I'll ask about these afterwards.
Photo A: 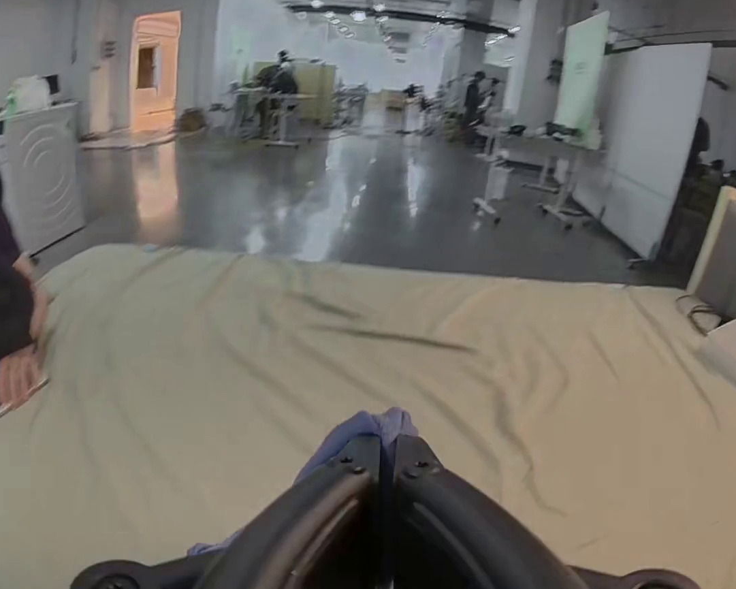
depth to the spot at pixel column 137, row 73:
5.90m
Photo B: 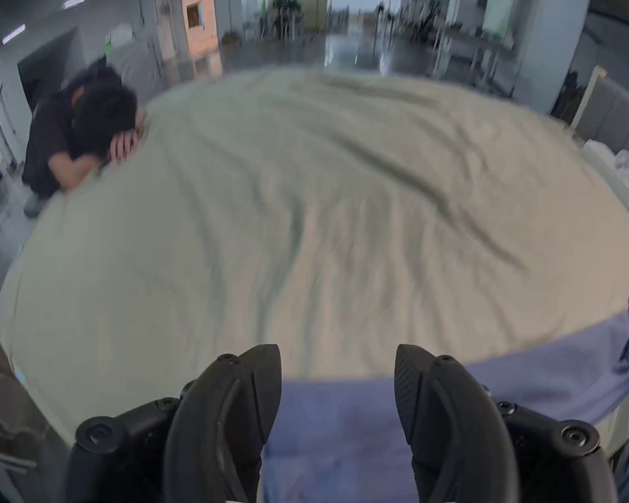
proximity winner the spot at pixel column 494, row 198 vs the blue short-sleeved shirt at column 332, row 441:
the blue short-sleeved shirt at column 332, row 441
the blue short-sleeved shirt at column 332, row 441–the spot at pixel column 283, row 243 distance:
0.21m
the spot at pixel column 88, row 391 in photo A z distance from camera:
0.52m
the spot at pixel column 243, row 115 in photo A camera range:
5.87m
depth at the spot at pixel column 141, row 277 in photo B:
0.26m
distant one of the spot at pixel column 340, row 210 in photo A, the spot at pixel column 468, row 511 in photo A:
the spot at pixel column 340, row 210 in photo A
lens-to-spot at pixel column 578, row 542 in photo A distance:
0.37m
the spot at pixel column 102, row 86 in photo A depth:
5.39m
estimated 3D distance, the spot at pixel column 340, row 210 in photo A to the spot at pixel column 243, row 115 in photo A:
4.11m
